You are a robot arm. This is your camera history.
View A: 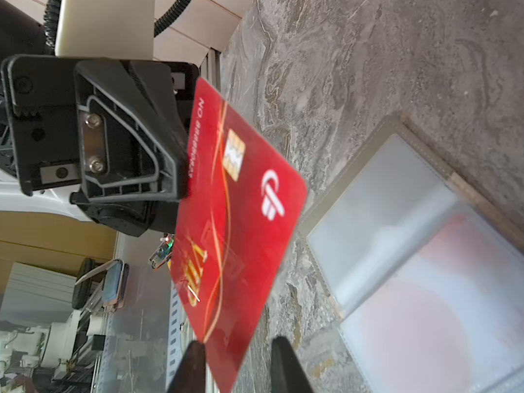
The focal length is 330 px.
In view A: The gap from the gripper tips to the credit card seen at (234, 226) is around 3.6 cm.
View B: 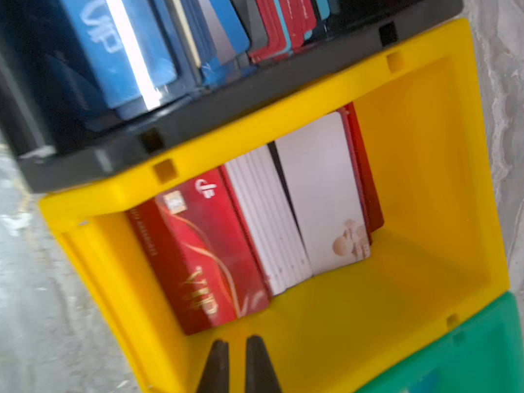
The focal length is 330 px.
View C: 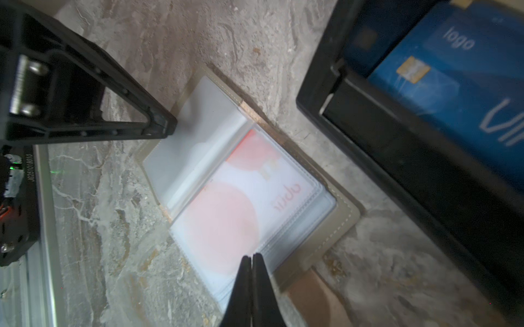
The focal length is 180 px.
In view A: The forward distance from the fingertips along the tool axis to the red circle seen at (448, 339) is 3.4 cm.
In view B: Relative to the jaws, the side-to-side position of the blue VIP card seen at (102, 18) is 5.7 cm to the left.
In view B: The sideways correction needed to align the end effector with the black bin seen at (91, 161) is 4.3 cm to the left.
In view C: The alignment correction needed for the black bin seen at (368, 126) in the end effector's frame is 4.9 cm to the right and 6.6 cm up.
